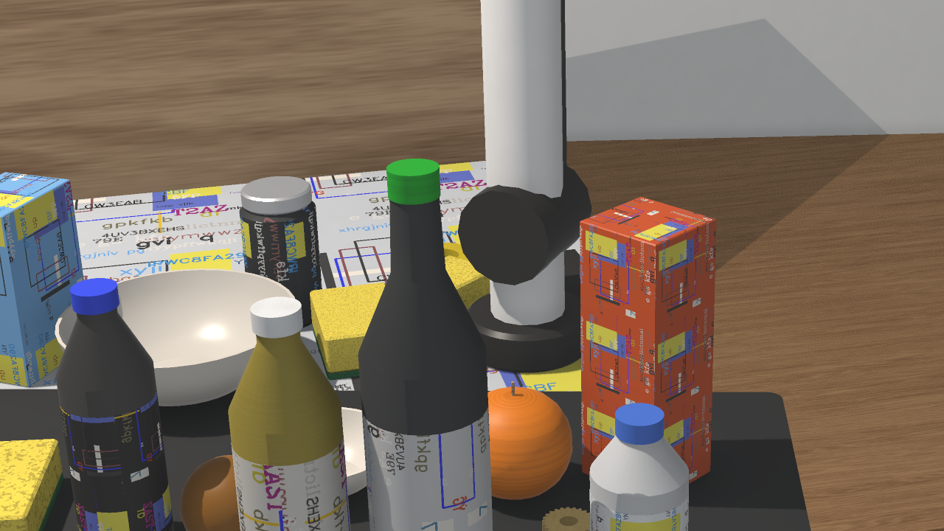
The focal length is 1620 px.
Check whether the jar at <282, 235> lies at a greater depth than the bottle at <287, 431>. yes
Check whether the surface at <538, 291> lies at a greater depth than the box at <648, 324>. yes
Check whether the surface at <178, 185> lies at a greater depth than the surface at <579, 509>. yes
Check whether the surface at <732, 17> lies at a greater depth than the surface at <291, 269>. yes
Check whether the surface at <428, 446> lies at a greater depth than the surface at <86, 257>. no
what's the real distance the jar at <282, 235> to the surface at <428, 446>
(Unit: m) 0.49 metres
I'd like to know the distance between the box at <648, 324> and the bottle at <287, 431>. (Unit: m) 0.28 metres
